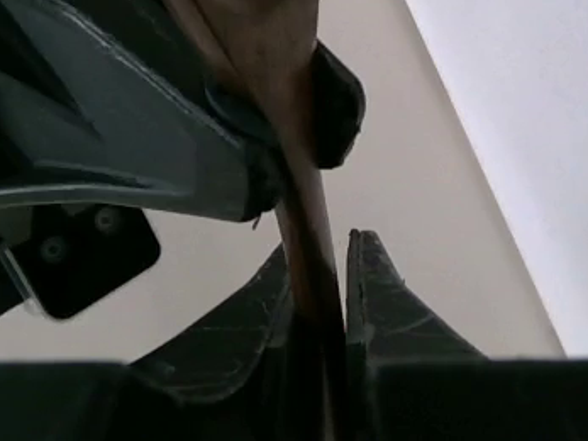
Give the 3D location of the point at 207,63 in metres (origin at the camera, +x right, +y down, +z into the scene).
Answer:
(-0.009, -0.017, 0.072)

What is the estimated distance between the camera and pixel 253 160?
0.07m

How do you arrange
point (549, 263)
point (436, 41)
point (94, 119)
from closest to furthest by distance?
point (94, 119), point (549, 263), point (436, 41)

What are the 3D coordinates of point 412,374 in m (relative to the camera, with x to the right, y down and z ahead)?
(0.006, 0.008, 0.034)

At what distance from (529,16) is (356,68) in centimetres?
20.3

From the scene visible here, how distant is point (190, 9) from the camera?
66mm

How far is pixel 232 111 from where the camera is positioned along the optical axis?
0.07 meters

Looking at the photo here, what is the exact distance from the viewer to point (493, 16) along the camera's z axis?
460 mm

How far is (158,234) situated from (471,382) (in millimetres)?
507

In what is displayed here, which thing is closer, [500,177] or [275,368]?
[275,368]

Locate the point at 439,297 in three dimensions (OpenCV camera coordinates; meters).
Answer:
(0.117, 0.062, 0.530)

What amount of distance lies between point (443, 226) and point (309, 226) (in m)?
0.48

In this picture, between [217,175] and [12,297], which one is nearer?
[217,175]

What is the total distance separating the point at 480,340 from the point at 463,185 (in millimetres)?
132

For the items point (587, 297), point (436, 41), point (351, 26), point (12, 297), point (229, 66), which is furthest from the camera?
point (351, 26)

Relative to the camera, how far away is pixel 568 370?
0.03m

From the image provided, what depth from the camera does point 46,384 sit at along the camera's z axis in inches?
1.39

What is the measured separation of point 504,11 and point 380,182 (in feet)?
0.58

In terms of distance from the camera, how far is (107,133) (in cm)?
9.5

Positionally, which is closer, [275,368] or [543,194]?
[275,368]

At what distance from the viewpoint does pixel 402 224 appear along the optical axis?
1.798 feet

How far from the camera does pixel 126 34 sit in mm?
78
